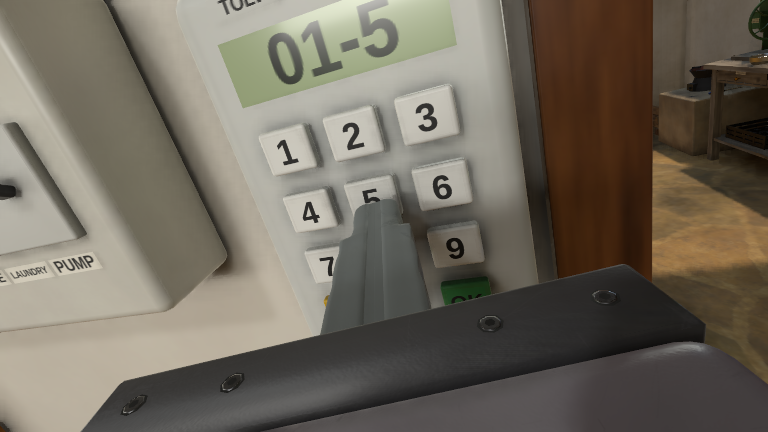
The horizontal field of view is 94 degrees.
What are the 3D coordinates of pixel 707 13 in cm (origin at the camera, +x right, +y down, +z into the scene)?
(321.0, -200.9, 359.2)

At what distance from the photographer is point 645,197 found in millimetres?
209

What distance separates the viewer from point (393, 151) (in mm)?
190

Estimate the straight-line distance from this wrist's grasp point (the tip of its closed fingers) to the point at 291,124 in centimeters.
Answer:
7.2

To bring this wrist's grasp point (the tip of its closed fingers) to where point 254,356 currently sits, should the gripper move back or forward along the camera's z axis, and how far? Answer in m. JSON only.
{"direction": "back", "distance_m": 0.110}

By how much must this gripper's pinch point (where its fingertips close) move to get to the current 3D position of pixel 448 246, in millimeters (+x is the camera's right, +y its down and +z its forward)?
(37, 13, 12)

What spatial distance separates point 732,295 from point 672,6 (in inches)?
145.17

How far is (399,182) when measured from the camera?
19.7 cm

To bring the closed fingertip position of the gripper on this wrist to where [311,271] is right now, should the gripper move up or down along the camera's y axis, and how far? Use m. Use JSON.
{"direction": "down", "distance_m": 0.031}

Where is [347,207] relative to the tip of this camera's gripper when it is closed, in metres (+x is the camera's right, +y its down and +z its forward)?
(-0.019, -0.009, 0.023)

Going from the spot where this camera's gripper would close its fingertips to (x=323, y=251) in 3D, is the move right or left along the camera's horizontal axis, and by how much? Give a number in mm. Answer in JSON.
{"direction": "left", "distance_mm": 34}

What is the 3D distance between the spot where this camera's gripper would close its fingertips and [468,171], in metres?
0.05

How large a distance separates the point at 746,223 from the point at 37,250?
3169mm

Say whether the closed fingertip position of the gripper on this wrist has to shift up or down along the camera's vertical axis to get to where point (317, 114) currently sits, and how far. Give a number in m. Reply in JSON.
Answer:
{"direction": "up", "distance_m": 0.057}

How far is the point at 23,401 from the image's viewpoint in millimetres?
467

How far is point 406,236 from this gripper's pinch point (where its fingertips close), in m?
0.05

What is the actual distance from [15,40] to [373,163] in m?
0.19

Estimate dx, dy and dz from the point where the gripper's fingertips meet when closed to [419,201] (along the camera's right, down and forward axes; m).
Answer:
(0.020, -0.011, 0.006)

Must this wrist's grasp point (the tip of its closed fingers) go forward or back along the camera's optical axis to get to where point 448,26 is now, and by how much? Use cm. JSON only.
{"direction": "back", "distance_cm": 2.4}

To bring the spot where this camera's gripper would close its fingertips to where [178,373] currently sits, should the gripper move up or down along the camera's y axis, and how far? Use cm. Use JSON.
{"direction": "down", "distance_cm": 3.0}
